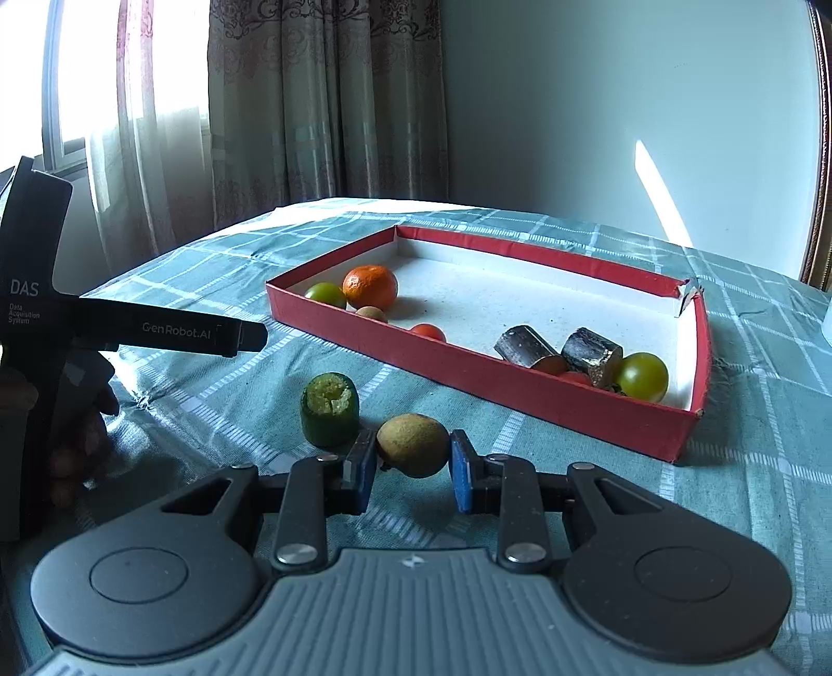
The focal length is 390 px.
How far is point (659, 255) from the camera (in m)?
0.453
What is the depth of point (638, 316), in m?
0.295
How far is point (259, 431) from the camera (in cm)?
20.3
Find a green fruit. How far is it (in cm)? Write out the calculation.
Position in the image: (414, 444)
Endpoints: (399, 469), (429, 417)
Apparent size = sqrt((429 - 399)^2 + (469 - 417)^2) = 60 px
Actual size: about 2.1 cm
Distance = focal length * actual size / apparent size = 390 * 2.1 / 60 = 13.7 cm
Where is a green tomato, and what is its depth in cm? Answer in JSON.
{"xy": [642, 376], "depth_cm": 18.7}
